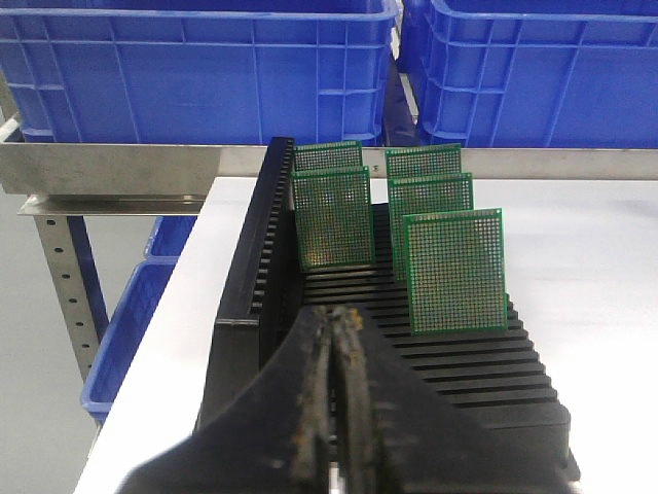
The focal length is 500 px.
**Question:** Can you tell how far pixel column 534, row 378 is from the camera? Round it.
**Answer:** 11 inches.

**Question:** Determine the distance from pixel column 534, row 378 to pixel column 451, row 80. Round it.
**Answer:** 14 inches.

**Question:** Give the depth of pixel column 191, row 136 relative to the camera. Round it.
**Answer:** 23 inches.

**Question:** Of pixel column 469, row 184 and pixel column 411, row 39, which one is farther from the camera?
**Answer:** Pixel column 411, row 39.

**Question:** Which one is closer up, pixel column 81, row 319 or pixel column 626, row 270?
**Answer:** Pixel column 626, row 270.

**Question:** What's the length of the vector from pixel column 626, row 270 to pixel column 469, row 184? Round it.
**Answer:** 7 inches.

**Question:** Give me the range from the camera to pixel column 451, row 80. Round it.
**Answer:** 21 inches.

**Question:** Compute the norm of the vector from pixel column 191, row 136 to pixel column 81, row 319. Round it.
**Answer:** 18 inches.

